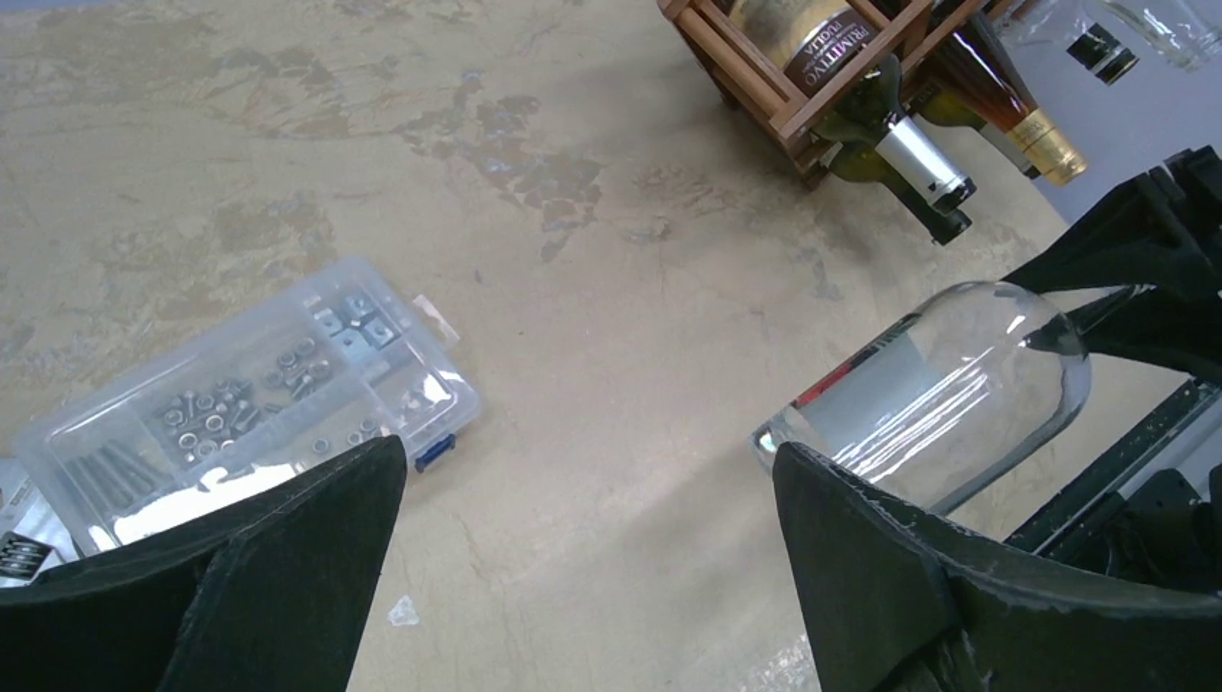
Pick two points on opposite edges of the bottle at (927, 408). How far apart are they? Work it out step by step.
True size ≈ 8.8 cm
Endpoints: (876, 340), (986, 486)
Apparent size = √((986 − 876)² + (486 − 340)²) = 183 px
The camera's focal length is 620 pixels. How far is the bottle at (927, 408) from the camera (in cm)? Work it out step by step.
Distance from the camera = focal length × true size ÷ apparent size = 620 × 8.8 ÷ 183 = 29.8 cm
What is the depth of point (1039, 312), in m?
0.296
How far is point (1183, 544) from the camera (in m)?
0.467
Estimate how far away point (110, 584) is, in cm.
6.5
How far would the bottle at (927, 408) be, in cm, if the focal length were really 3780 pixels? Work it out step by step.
Distance from the camera = focal length × true size ÷ apparent size = 3780 × 8.8 ÷ 183 = 181.8 cm
